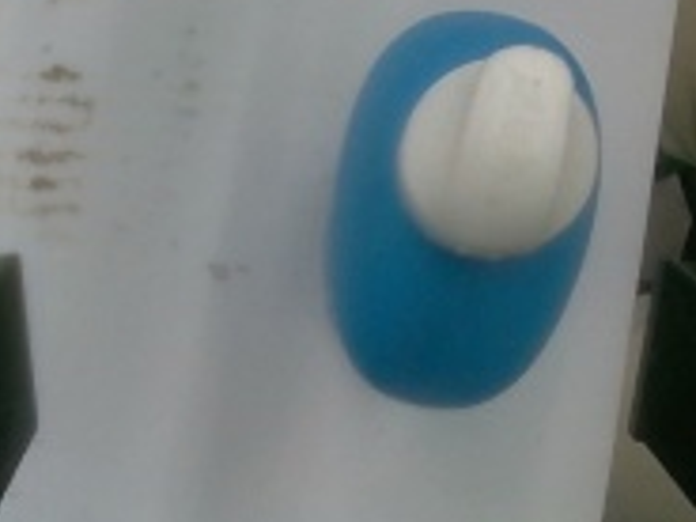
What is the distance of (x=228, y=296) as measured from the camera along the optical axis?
1.073ft

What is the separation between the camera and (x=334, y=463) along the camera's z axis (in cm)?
32.8

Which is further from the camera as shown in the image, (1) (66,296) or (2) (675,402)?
(1) (66,296)

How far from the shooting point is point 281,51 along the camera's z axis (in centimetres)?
33.0

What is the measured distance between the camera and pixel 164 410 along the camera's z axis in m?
0.325

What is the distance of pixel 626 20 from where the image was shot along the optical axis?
13.27 inches

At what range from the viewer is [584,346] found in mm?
333

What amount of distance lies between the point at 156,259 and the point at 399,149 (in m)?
0.199

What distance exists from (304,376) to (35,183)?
0.442 feet

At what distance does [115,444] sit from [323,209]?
0.127 meters

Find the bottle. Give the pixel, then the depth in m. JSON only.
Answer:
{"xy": [467, 209], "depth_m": 0.140}

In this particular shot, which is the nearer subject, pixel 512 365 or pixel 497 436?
pixel 512 365

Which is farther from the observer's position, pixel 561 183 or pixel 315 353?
pixel 315 353

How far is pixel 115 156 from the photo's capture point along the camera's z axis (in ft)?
1.071

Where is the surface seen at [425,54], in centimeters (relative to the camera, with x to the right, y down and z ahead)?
(1.4, -3.9, 15.9)

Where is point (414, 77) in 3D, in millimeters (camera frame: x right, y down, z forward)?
(12, -34, 154)

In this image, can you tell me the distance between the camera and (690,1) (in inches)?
19.19

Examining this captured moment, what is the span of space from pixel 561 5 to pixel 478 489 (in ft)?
0.635
